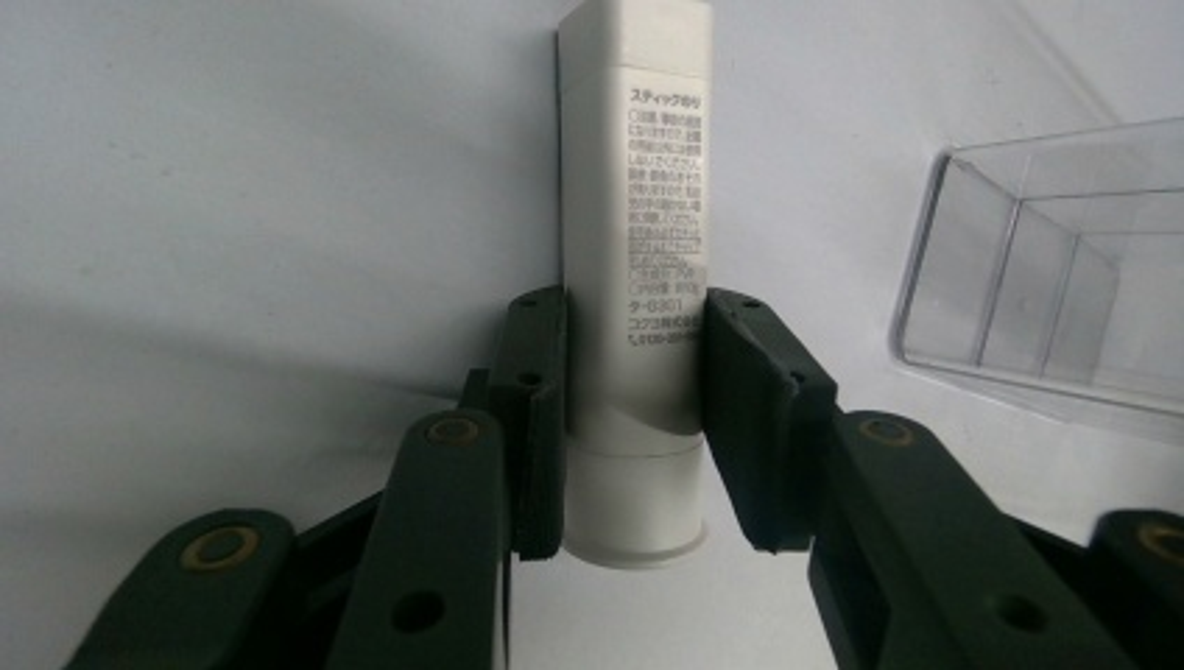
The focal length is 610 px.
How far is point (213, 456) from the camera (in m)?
0.087
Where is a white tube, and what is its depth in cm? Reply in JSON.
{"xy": [635, 46], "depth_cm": 8.6}
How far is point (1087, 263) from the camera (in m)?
0.213
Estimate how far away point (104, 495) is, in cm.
8.1
